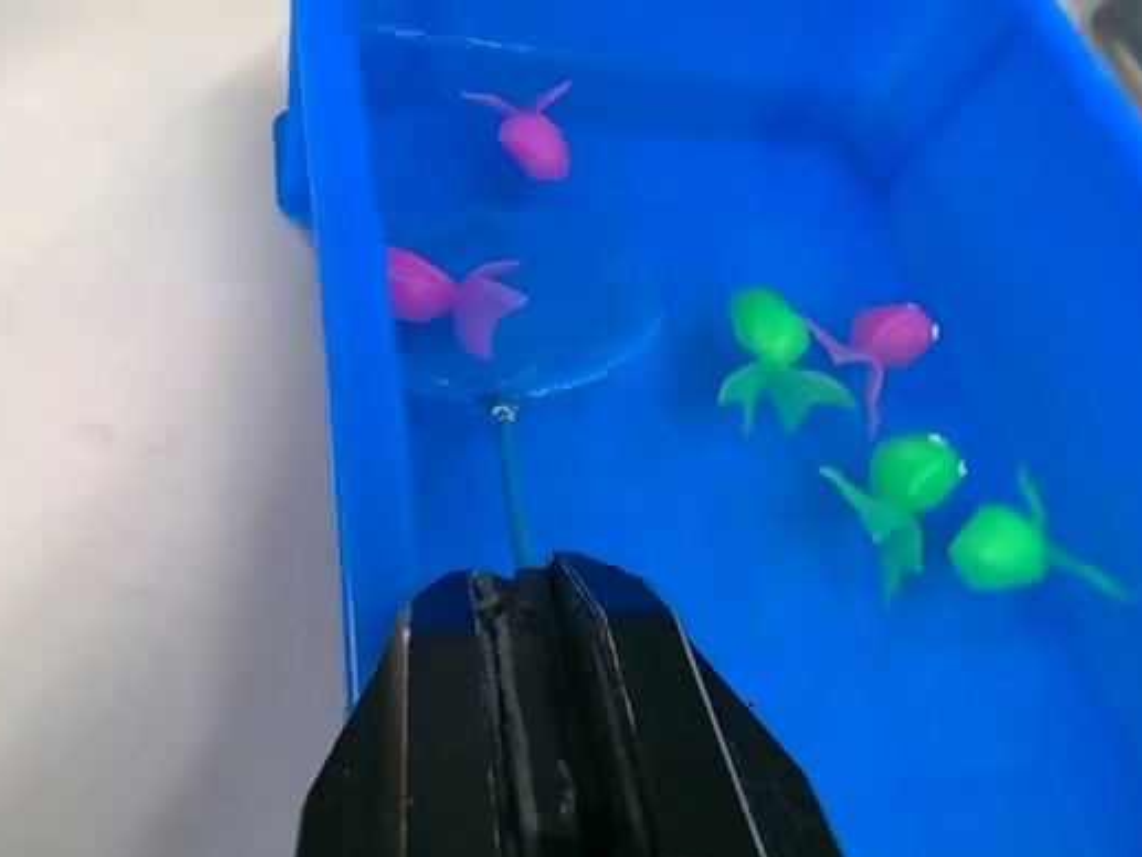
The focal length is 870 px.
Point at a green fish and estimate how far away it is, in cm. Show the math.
Location: (772, 332)
Opposite edges: (731, 314), (800, 422)
Span in pixels = √((800 − 731)² + (422 − 314)²) = 128 px
Actual span ≈ 3.0 cm
Distance from the camera = focal length × actual span / span in pixels = 870 × 3.0 / 128 = 20.4 cm
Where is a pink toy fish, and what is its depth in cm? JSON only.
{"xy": [533, 138], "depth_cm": 21.1}
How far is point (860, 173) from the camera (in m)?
0.249
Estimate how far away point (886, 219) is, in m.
0.243
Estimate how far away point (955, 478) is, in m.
0.190
